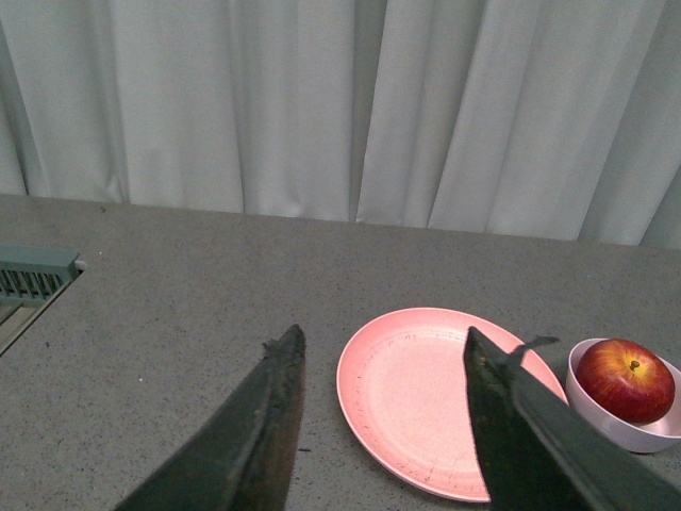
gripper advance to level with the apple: 209 millimetres
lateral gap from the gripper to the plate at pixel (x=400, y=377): 55 millimetres right
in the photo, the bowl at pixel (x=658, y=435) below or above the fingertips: below
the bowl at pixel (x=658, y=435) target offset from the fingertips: 271 millimetres right, then 252 millimetres down, then 166 millimetres forward
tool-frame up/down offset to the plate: 265 millimetres down
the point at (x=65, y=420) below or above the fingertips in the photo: below
